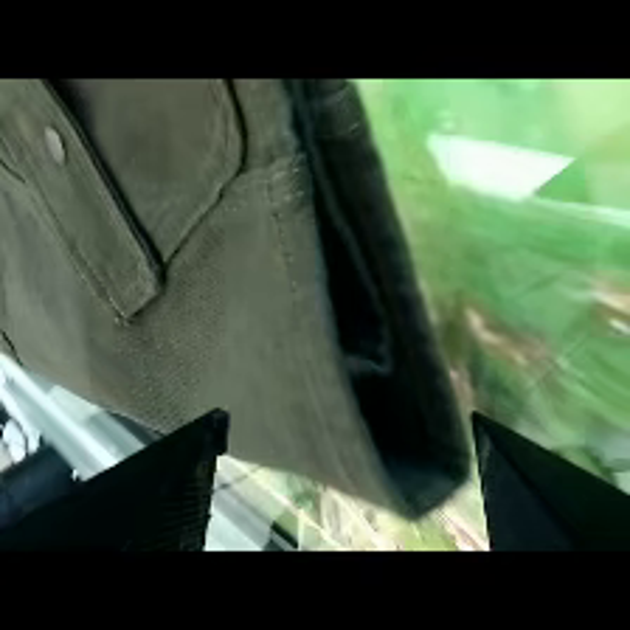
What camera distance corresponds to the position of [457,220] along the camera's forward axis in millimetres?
156

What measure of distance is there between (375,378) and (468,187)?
58 mm

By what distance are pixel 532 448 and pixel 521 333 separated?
33 millimetres

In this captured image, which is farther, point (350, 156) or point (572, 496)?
point (350, 156)

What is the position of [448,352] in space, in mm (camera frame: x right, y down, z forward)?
(49, 1, 180)

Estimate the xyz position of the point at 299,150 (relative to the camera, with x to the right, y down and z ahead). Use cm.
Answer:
(0.6, -4.8, 15.5)

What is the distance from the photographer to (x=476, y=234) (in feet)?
0.51

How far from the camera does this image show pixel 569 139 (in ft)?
0.42

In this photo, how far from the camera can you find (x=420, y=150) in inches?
6.02

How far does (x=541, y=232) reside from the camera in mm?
142

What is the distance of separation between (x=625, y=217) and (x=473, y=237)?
1.35 inches

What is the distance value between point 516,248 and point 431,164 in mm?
28

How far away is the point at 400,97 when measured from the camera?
0.15 meters

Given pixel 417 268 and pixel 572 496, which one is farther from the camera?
pixel 417 268

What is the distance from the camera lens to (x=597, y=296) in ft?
0.46

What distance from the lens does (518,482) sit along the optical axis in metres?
0.13

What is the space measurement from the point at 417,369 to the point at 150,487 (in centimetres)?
8.7

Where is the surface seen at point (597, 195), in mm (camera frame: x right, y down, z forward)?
(65, -31, 129)

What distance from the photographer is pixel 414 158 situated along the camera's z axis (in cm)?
15.5
